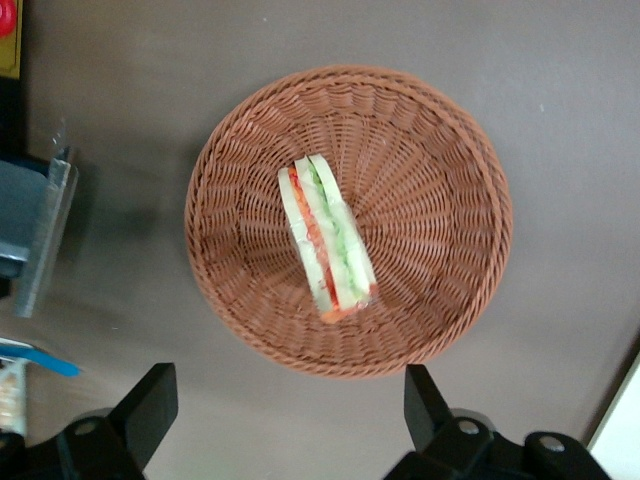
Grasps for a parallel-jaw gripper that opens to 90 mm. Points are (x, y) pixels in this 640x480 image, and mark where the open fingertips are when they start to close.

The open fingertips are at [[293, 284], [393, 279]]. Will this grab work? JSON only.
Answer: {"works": true}

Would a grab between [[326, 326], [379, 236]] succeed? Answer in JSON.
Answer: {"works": true}

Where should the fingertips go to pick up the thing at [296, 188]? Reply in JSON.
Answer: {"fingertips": [[301, 285], [379, 254]]}

